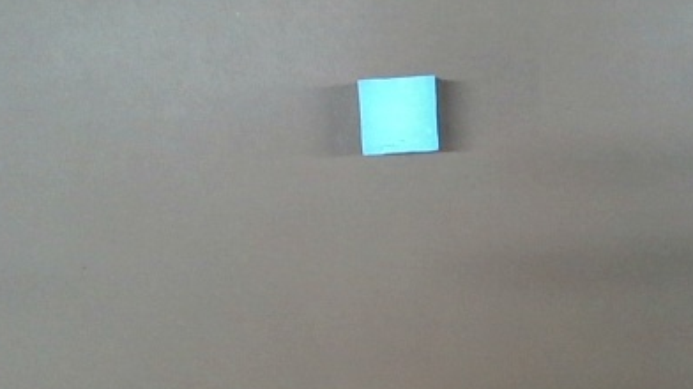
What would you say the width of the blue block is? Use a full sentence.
The blue block is approximately 6.0 centimeters in width.

